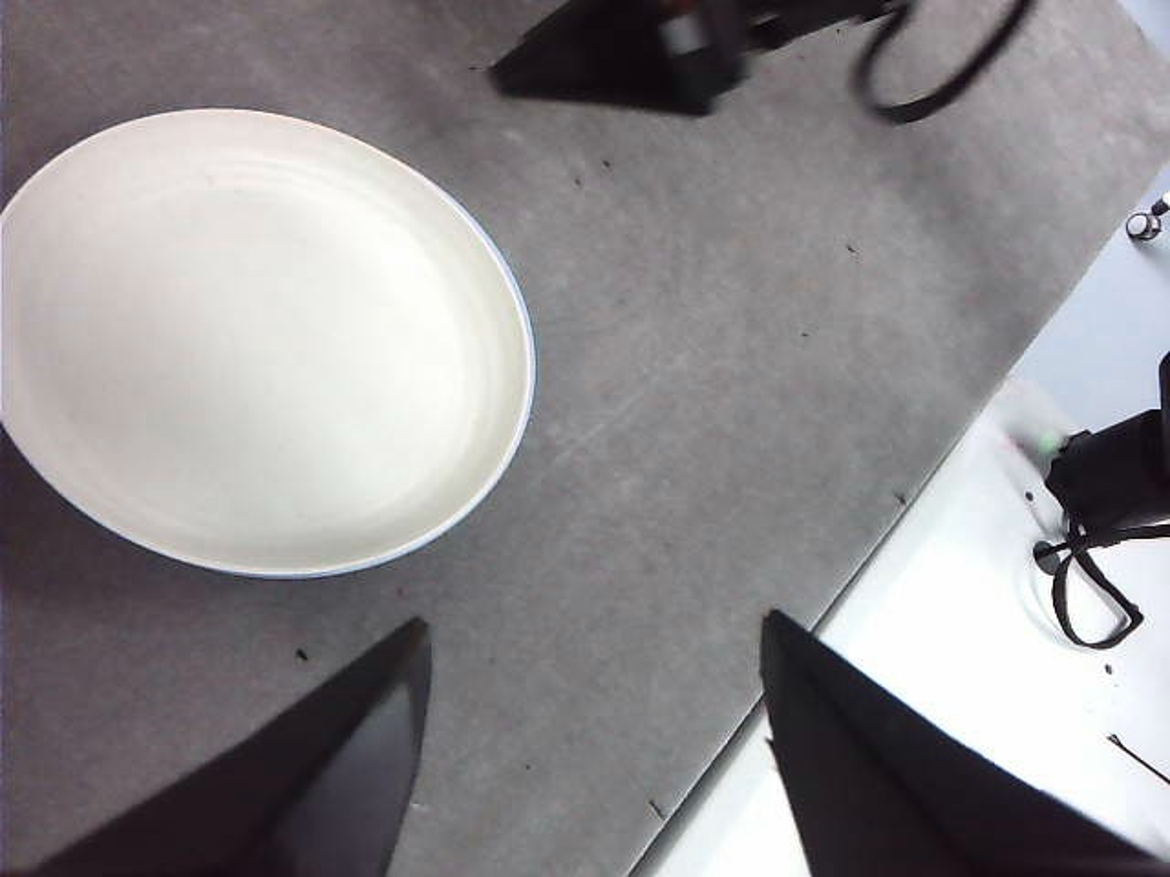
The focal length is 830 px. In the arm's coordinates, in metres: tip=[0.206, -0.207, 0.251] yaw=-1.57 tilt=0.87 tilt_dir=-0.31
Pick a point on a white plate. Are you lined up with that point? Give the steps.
White plate: pixel (269, 369)
Spot straight below the gripper: (400, 768)
Error right in the picture ≈ -0.070 m
Error up in the picture ≈ 0.147 m
Picture right, in the arm's axes = (cos(yaw), sin(yaw)) = (cos(-1.57), sin(-1.57)) = (0.001, -1.000)
Picture up, in the arm's axes = (-sin(yaw), cos(yaw)) = (1.000, 0.001)
Move = error right · picture right + error up · picture up = -0.070 · (0.001, -1.000) + 0.147 · (1.000, 0.001) = (0.147, 0.070) m
New position = tip + move = (0.206, -0.207) + (0.147, 0.070) = (0.353, -0.137) m
Distance to move = √(0.147² + 0.070²) = 0.163 m
Lined up (within 0.02 m)? 0.163 ≥ 0.02, so no
